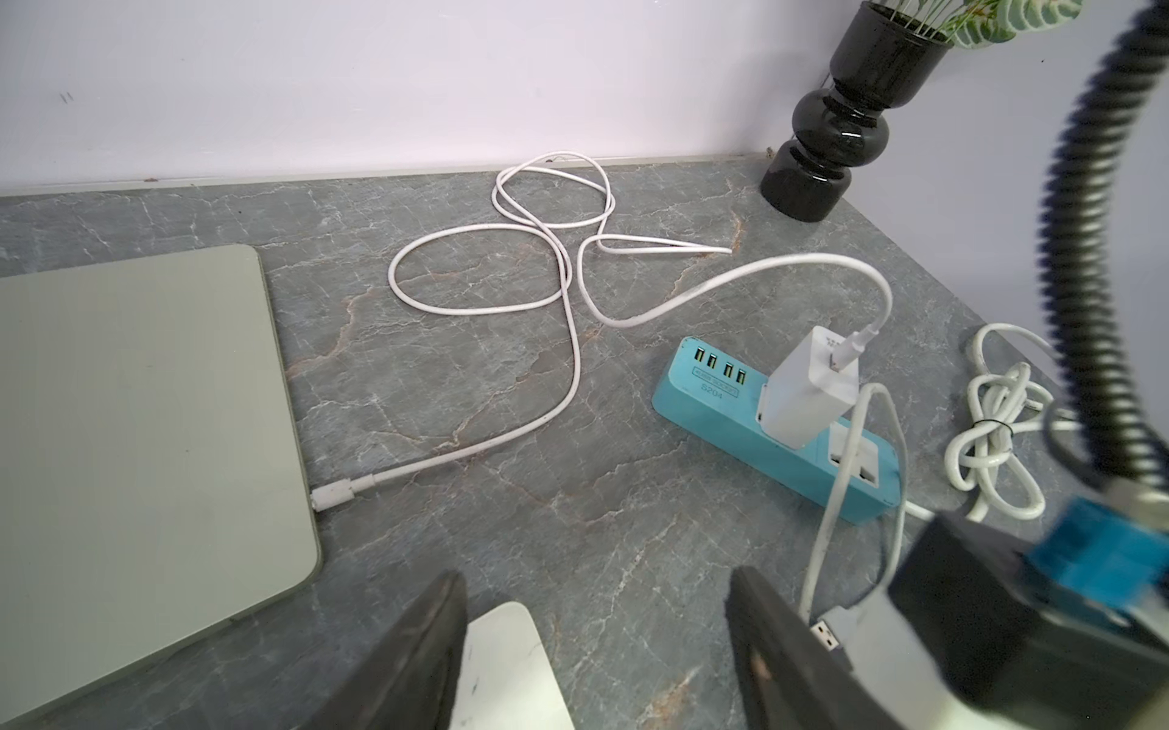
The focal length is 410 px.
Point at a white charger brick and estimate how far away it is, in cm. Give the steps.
Position in the image: (803, 393)
Edges: (781, 364), (839, 416)
Span in the image = sqrt((839 - 781)^2 + (416 - 364)^2) = 78 px
True span ≈ 4.4 cm
Depth = focal length * true span / span in the image = 410 * 4.4 / 78 = 23.1 cm
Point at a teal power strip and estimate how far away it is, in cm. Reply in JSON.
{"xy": [716, 403], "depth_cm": 26.2}
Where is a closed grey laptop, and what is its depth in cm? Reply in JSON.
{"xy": [140, 442], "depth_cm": 19.3}
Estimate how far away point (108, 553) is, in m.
0.167
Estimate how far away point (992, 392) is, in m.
0.370
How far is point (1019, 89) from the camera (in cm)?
45.4
